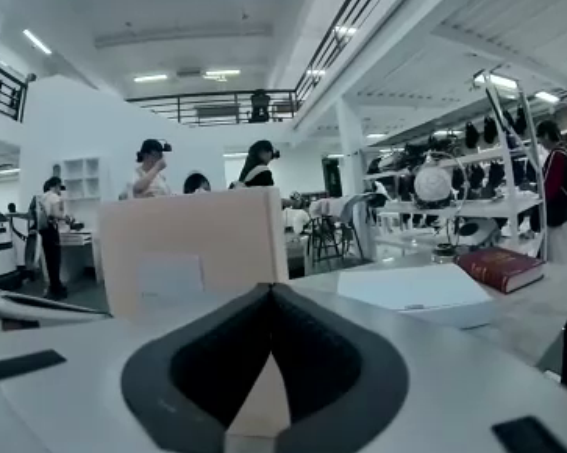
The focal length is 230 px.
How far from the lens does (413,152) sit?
2199mm

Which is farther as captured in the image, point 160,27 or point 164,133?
point 160,27

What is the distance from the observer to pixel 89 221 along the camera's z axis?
10.242 ft

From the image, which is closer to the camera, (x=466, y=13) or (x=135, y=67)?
(x=466, y=13)

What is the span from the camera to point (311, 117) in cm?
420.7

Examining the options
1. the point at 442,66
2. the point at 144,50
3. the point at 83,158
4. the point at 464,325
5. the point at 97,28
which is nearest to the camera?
the point at 464,325

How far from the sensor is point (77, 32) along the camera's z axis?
348.1 centimetres

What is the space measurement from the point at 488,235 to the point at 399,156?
1.201 metres

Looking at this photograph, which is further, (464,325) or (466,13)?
(466,13)

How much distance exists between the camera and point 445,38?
163.6 centimetres

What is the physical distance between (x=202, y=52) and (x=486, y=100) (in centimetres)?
755.1

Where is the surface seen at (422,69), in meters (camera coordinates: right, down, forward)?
(2.060, -2.138, 2.624)

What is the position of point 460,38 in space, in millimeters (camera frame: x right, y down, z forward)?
(1968, -1882, 1675)

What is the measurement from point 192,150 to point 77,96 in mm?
2402

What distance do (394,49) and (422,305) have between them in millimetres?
2465

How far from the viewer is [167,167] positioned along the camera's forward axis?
11.173 feet

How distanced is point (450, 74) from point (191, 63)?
7.368 metres

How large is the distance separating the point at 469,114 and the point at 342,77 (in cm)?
175.6

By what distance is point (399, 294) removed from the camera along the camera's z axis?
1.661 ft

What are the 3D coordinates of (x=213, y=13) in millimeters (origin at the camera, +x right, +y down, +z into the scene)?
(-1799, -5330, 4274)

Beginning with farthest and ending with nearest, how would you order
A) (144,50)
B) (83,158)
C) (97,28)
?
(144,50), (97,28), (83,158)

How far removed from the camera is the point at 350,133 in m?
3.027

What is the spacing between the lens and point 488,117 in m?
1.678
